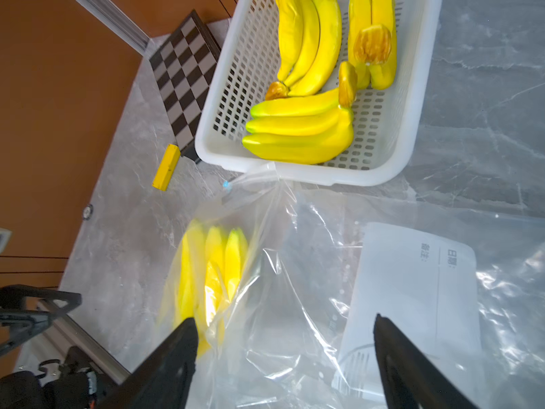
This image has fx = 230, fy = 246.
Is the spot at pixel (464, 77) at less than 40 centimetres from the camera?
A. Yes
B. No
A
